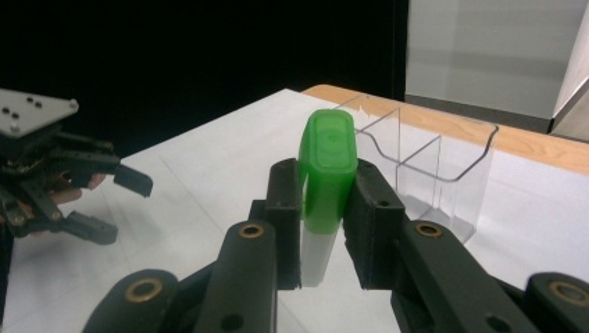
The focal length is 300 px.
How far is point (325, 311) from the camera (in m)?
0.222
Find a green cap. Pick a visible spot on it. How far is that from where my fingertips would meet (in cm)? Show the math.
Where the fingertips would meet: at (317, 189), depth ≈ 11.2 cm
Green cap: at (328, 156), depth ≈ 9.1 cm
Forward = object depth - fingertip depth = 9.1 - 11.2 = -2.1 cm
Right of the fingertips ≈ 0.2 cm
Down from the fingertips ≈ -1.2 cm
Total distance = sqrt(forward^2 + right^2 + down^2) = sqrt((-2.1)^2 + 0.2^2 + (-1.2)^2) = 2.4 cm
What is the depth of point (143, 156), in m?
0.492
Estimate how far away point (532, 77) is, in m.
1.387
